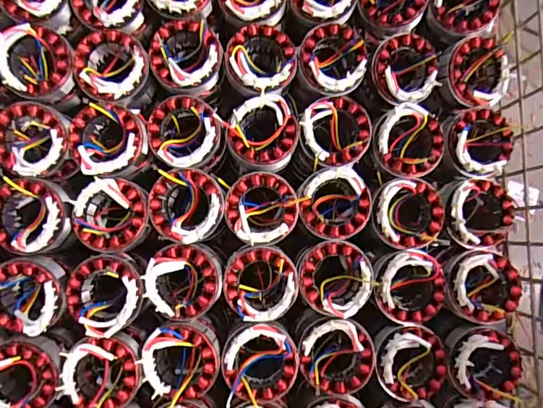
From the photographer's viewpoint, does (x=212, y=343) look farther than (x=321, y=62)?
No

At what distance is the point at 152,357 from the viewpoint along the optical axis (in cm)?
47.3

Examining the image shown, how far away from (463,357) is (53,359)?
47.1cm

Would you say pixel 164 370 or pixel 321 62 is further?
pixel 321 62

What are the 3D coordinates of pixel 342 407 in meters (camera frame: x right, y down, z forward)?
(0.081, 0.234, 0.488)

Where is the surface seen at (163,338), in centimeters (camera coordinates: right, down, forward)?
(-12.2, 15.2, 47.6)

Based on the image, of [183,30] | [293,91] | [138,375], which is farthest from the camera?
[293,91]

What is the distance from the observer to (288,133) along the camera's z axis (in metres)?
0.519

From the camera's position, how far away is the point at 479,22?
0.548 m

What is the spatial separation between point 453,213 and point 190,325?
339 mm

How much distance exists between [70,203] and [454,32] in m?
0.518

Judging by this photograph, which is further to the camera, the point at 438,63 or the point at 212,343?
the point at 438,63

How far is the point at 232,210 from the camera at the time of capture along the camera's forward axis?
508 millimetres

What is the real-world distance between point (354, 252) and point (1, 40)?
1.569ft

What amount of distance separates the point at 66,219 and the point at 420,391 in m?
0.463

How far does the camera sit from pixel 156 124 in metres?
0.516

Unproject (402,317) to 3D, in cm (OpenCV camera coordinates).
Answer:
(15.6, 13.6, 51.0)

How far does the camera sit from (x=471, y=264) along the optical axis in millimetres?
507

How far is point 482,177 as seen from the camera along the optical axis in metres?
0.541

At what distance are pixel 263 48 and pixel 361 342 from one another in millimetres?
391

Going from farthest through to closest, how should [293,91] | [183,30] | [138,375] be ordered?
1. [293,91]
2. [183,30]
3. [138,375]

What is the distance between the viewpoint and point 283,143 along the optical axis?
20.28 inches

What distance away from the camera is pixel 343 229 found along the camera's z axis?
514mm
